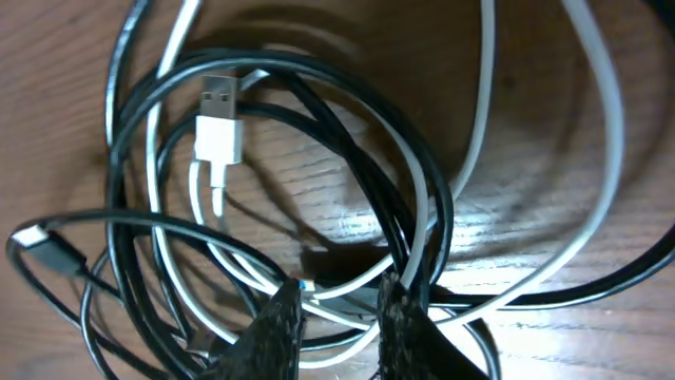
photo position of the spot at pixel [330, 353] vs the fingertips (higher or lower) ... lower
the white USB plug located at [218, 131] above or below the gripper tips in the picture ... above
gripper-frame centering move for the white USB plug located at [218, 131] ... left by 3.6 cm, up by 4.3 cm
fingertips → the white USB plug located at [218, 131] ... 6.5 cm
